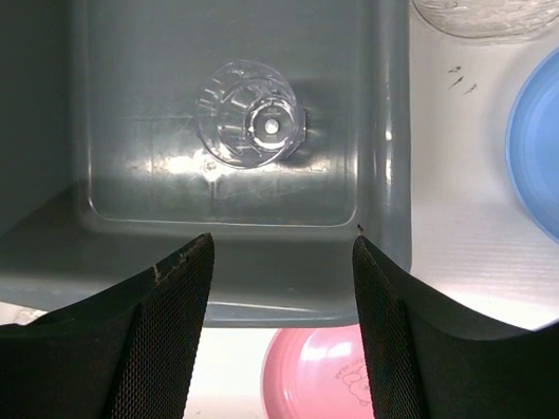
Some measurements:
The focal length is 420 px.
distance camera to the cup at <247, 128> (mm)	406
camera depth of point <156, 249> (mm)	399
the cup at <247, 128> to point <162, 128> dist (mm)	94
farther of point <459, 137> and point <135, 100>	point <135, 100>
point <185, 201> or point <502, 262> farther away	point <185, 201>
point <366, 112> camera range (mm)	376
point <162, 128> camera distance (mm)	431
